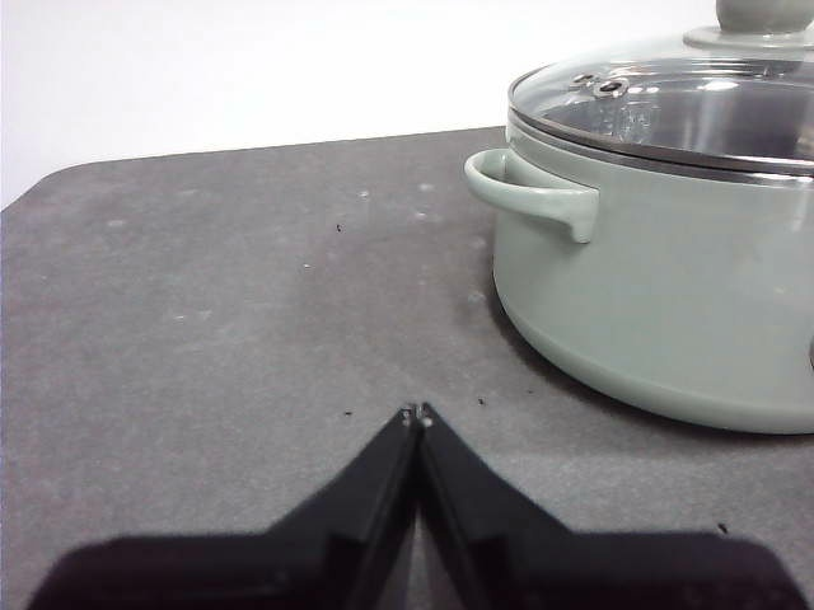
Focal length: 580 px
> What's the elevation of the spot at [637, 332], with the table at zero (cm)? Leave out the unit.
6.2
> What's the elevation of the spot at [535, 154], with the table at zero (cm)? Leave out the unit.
12.6
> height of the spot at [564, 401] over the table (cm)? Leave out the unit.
0.0
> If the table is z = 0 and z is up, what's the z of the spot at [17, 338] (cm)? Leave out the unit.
0.0
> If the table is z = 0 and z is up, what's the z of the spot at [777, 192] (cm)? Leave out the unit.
13.1
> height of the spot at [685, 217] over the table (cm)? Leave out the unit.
11.8
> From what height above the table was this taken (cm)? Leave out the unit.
21.2
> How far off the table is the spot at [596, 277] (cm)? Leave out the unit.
8.1
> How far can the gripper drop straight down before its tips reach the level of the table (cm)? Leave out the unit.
12.0
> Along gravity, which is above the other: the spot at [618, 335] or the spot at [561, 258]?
spot at [561, 258]
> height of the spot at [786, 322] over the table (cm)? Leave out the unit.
8.0
